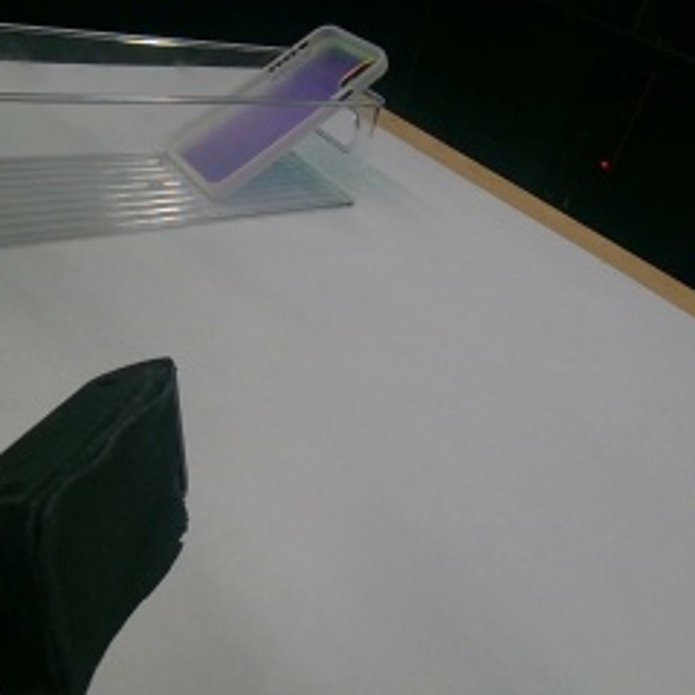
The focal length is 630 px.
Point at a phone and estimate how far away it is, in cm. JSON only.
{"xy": [227, 146], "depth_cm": 38.9}
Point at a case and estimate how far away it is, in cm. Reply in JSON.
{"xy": [68, 154], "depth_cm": 38.2}
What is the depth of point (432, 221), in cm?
44.4
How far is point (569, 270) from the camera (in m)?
0.437
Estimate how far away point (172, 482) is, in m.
0.083
